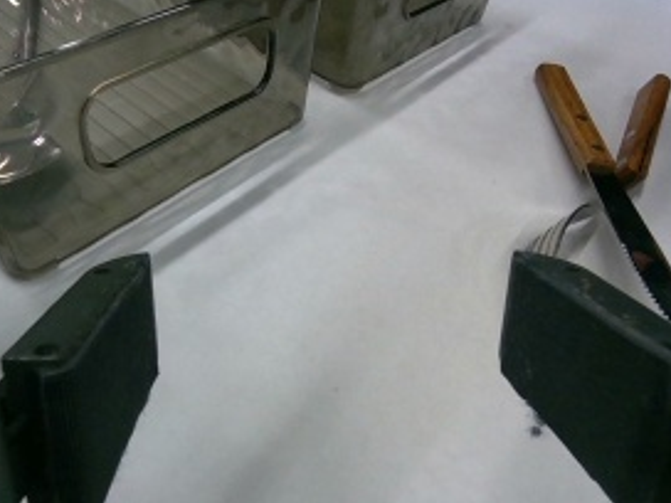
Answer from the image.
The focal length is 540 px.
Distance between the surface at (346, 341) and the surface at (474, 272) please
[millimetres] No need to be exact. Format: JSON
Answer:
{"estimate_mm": 62}
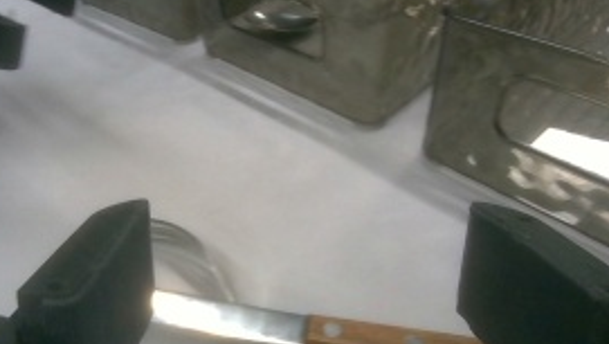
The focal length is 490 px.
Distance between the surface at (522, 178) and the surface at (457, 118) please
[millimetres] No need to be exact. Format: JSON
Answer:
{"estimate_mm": 38}
